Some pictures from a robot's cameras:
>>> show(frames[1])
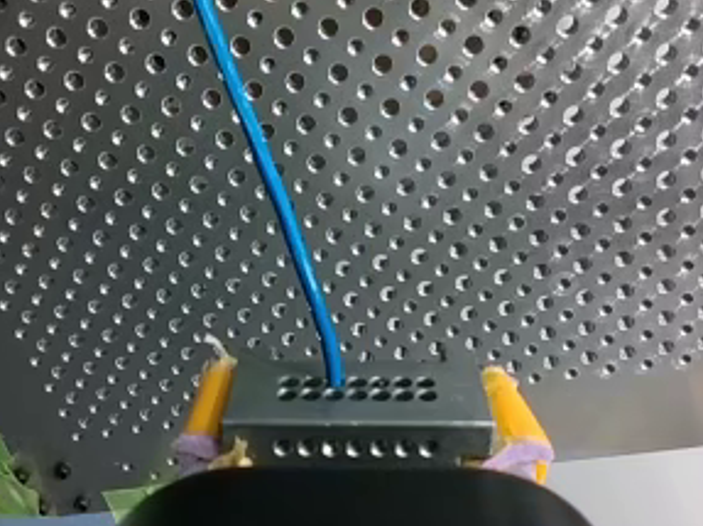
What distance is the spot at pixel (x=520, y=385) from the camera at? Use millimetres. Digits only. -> 415
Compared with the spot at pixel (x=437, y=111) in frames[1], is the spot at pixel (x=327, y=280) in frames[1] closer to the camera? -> nope
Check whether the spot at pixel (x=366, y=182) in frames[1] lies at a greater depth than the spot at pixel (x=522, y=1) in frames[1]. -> yep
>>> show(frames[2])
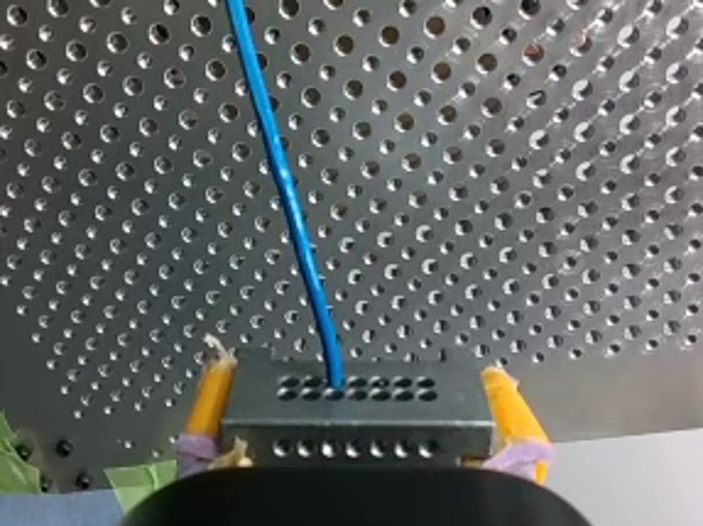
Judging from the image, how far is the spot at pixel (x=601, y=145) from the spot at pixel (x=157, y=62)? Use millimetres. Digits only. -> 202
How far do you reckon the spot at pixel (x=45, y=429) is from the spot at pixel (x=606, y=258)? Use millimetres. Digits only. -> 350
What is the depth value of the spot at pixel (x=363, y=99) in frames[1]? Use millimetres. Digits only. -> 330
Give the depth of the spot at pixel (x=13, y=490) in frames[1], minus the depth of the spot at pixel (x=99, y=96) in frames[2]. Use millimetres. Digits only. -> 137
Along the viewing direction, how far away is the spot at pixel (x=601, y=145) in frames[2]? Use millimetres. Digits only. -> 334
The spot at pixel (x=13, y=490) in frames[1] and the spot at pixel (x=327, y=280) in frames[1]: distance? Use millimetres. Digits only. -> 268
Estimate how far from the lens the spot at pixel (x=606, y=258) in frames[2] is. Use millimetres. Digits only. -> 368
